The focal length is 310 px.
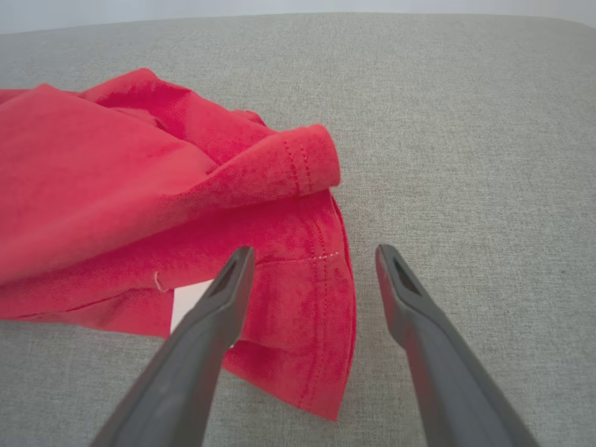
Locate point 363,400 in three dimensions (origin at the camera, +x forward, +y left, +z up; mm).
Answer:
(132, -30, -82)

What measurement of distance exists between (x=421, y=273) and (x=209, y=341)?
0.120 meters

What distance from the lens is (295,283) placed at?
5.59 inches

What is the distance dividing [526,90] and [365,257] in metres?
0.208

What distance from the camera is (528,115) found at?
0.709ft

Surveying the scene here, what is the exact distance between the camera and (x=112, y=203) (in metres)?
0.135

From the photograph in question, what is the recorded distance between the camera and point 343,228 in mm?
155

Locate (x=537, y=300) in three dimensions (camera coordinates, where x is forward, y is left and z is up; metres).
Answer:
(0.142, -0.124, -0.040)

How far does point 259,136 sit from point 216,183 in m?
0.054

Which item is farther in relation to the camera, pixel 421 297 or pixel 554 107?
pixel 554 107

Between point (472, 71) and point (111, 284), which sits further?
point (472, 71)

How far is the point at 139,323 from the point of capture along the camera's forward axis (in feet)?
0.514

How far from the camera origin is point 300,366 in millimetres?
135

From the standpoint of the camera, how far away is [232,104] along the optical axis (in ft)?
0.801

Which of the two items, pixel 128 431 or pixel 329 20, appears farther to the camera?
pixel 329 20

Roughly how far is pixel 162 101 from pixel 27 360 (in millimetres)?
161

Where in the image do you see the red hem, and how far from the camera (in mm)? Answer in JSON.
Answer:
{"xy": [325, 274], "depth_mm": 142}

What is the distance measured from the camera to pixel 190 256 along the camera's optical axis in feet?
0.483
